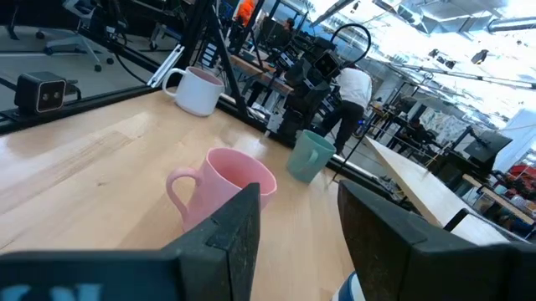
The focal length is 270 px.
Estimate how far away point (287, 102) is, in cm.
76.4
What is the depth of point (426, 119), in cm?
416.7
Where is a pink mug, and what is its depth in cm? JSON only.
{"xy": [227, 188], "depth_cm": 27.1}
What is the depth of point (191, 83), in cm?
62.1
